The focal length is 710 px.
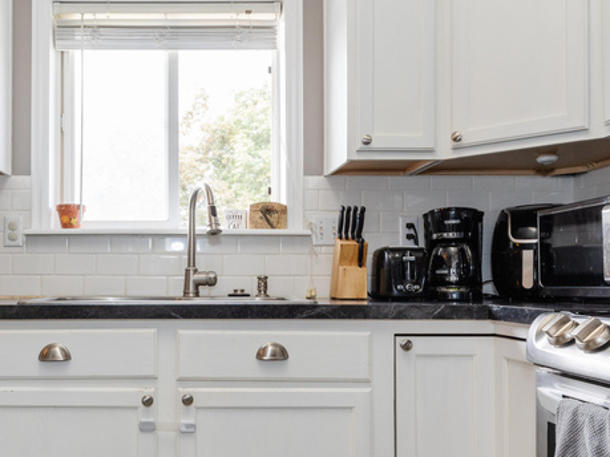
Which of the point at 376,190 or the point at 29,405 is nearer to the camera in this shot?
the point at 29,405

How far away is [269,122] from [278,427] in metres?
1.35

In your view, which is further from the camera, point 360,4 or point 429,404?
point 360,4

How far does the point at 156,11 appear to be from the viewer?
108 inches

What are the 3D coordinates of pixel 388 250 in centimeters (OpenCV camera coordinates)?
(26, 8, 244)

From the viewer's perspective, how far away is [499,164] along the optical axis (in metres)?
2.60

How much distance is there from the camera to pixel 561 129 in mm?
2215

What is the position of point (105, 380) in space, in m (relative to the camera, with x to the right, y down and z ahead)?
(-0.53, 0.41, 1.80)

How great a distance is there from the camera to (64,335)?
1790 mm

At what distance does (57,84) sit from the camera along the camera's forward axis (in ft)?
8.76

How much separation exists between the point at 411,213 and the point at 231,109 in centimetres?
80

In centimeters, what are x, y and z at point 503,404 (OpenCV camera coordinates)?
(49, 46, 192)

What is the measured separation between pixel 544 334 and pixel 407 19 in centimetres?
125

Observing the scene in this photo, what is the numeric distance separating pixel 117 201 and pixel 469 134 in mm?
1292

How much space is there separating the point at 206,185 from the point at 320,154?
0.49m

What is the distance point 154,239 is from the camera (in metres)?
2.55

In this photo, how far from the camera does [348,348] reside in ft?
6.32

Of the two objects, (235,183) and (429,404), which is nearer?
(429,404)

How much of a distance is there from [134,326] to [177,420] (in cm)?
28

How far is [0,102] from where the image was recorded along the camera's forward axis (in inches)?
93.6

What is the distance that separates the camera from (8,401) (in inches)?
68.7
